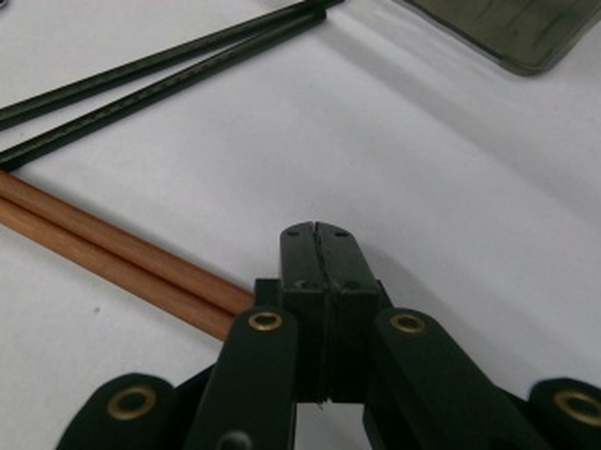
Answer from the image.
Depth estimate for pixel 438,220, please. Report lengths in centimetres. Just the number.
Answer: 12.0
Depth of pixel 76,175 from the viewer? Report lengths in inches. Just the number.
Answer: 4.8
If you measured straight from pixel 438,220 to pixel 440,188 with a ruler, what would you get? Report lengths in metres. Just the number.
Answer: 0.010
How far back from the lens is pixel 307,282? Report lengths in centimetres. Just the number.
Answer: 7.5
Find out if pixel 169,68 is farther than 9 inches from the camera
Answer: no
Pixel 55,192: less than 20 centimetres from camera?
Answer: yes
